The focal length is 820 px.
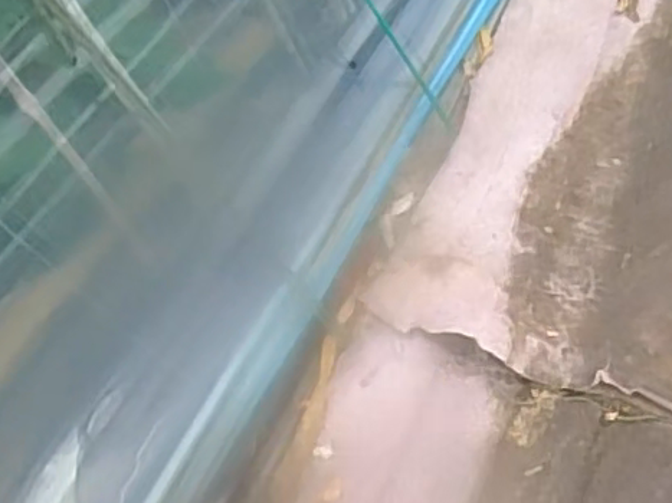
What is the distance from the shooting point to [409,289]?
1.514 meters

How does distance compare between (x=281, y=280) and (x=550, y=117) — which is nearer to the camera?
(x=281, y=280)

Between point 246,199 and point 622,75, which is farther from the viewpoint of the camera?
point 622,75

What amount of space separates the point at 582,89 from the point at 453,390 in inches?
32.50

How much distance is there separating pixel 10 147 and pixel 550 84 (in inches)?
47.16

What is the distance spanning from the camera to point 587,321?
5.034ft

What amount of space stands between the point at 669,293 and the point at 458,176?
1.555 feet

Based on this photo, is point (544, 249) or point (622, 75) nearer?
point (544, 249)

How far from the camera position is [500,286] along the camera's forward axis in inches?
61.15

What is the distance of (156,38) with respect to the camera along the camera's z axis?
1292 millimetres

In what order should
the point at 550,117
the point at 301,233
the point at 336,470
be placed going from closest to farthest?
the point at 336,470
the point at 301,233
the point at 550,117

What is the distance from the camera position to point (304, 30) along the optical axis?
5.018 feet

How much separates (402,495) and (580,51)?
1.146 m

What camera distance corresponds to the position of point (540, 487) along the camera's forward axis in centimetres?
133.8

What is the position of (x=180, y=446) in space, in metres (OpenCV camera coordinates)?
(-0.234, 0.295, 1.257)

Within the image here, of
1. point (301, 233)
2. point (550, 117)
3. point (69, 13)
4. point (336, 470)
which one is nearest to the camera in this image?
point (69, 13)

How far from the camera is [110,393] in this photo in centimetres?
124.4

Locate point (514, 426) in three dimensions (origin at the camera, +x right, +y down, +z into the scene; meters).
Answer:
(0.306, 0.300, 1.395)

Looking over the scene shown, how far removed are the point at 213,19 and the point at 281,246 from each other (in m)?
0.402

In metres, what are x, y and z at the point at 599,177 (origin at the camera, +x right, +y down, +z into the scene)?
(0.560, -0.158, 1.725)

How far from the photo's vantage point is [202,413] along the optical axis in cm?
129.4

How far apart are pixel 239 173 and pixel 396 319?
1.249ft

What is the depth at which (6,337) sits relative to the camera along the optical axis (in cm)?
167.7
